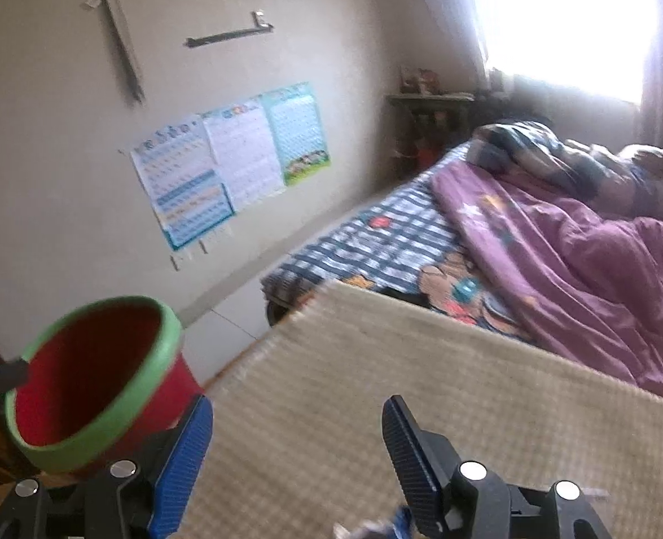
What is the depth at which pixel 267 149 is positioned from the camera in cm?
183.1

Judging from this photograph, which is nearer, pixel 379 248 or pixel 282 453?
pixel 282 453

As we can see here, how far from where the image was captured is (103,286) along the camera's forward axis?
1320mm

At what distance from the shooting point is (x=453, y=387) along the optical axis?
0.28m

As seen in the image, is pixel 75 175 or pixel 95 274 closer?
pixel 75 175

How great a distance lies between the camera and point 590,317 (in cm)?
64.2

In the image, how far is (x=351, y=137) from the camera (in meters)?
2.32

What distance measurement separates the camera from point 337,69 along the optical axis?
2.04 metres

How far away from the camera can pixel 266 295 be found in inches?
42.21

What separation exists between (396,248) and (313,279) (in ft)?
0.93

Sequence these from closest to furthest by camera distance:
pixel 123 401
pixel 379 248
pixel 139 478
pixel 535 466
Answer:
1. pixel 139 478
2. pixel 535 466
3. pixel 123 401
4. pixel 379 248

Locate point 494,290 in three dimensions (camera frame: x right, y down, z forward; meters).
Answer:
(0.437, 0.046, 0.860)

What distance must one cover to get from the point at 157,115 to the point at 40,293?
3.063ft

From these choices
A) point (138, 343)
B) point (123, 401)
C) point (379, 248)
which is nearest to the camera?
point (123, 401)

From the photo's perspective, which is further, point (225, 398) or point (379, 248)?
point (379, 248)

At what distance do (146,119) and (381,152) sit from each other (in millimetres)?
1795

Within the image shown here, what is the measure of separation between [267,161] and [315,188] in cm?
42.4

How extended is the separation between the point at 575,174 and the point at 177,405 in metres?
1.46

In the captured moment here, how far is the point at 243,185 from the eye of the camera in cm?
177.6

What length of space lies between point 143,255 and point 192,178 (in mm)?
440

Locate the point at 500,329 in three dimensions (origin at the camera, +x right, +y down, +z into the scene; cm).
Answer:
(40.5, 12.9, 74.8)

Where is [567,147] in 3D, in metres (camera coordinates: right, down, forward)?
(1.046, -0.574, 1.203)

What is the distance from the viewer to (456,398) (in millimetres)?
268
